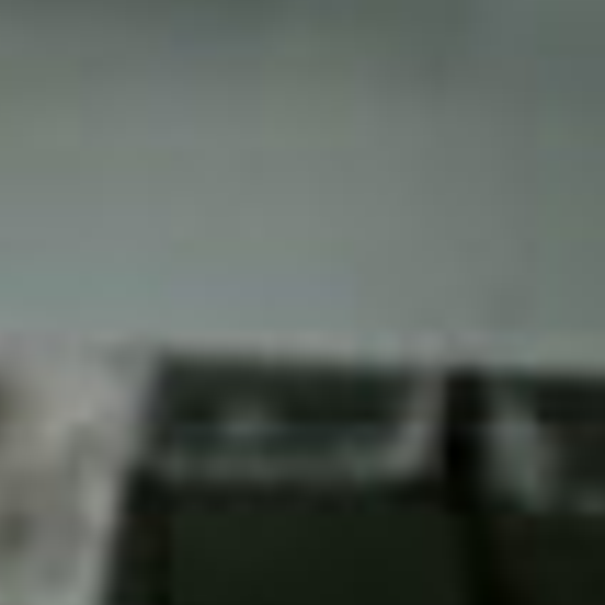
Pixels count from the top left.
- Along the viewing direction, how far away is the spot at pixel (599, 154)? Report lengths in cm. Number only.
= 14.3
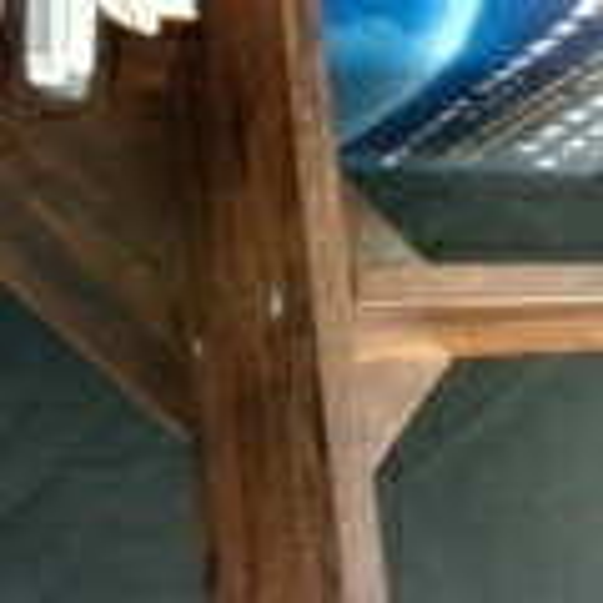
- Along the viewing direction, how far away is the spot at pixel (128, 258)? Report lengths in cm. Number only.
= 34.8
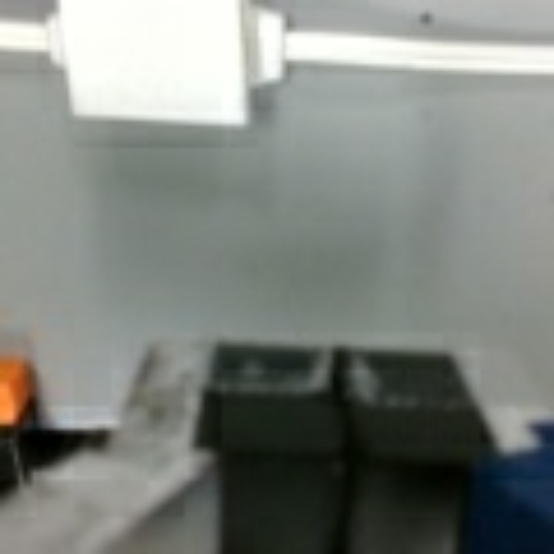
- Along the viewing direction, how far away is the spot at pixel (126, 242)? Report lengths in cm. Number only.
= 20.9
